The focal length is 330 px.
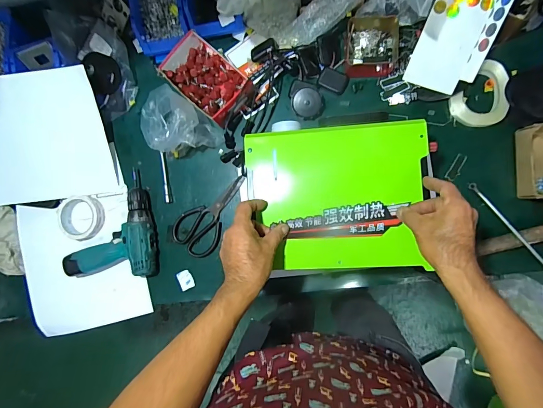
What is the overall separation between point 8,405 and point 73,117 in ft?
5.137

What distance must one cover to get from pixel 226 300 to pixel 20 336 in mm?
1523

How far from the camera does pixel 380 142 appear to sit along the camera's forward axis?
1.789 ft

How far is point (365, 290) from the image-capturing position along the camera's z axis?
1.238m

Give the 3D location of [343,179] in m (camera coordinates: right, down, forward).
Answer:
(0.123, -0.042, 0.559)

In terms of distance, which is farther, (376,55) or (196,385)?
(376,55)

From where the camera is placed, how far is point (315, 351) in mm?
424

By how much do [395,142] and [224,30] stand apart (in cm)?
44.5

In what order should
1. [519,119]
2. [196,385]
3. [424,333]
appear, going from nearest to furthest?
[196,385] < [519,119] < [424,333]

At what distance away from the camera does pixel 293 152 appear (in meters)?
0.573

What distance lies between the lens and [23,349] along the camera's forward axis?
57.77 inches

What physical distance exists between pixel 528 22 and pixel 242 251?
0.701 meters

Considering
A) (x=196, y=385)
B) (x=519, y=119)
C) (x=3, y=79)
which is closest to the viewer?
(x=196, y=385)

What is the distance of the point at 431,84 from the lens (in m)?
0.641

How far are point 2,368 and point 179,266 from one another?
1.422m

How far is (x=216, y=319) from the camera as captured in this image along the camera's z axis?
0.417m

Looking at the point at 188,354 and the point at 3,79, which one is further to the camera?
the point at 3,79

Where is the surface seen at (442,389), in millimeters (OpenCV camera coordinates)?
(656, 711, 1266)

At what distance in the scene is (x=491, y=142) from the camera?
63.3cm

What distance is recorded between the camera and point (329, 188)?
0.564m

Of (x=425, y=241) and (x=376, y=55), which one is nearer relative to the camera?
(x=425, y=241)

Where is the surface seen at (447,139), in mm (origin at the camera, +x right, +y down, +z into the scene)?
(351, -129, 651)

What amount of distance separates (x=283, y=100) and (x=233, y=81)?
11.5 cm
